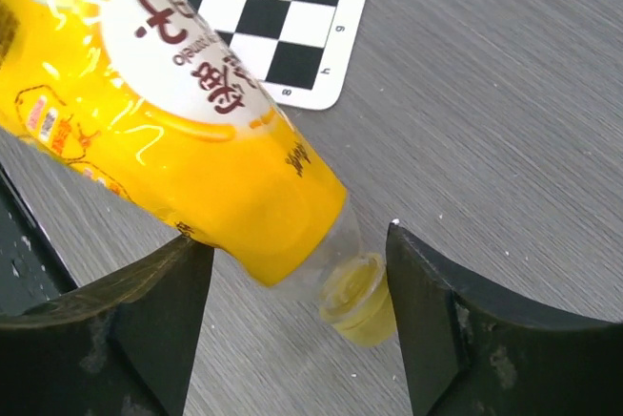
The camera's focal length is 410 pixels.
1. With y measured downward from the top of the image, whose center has the higher y number, the yellow cap located at (355, 296) or the yellow bottle located at (111, 81)?
[A] the yellow bottle
[B] the yellow cap
[B]
2. If a printer prints this photo starting from its top edge, which of the yellow bottle located at (111, 81) or the yellow cap located at (355, 296) gets printed first?
[A] the yellow cap
[B] the yellow bottle
[B]
3. If I put my fingers on the right side of the yellow cap located at (355, 296), from the camera's view, are they between the yellow cap located at (355, 296) and the yellow bottle located at (111, 81)?
[A] yes
[B] no
[B]
4. Counting pixel columns from the left edge, does the yellow bottle located at (111, 81) come before the middle column?
[A] no
[B] yes
[B]
